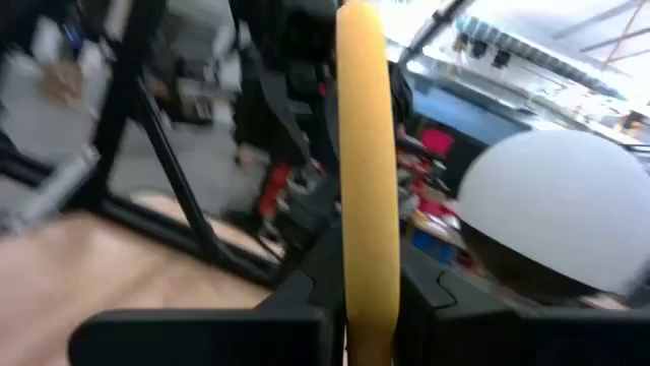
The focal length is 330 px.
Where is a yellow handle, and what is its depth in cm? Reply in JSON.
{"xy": [369, 176], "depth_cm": 6.3}
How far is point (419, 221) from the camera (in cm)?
223.1
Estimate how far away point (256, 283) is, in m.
0.554
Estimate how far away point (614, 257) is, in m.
0.318
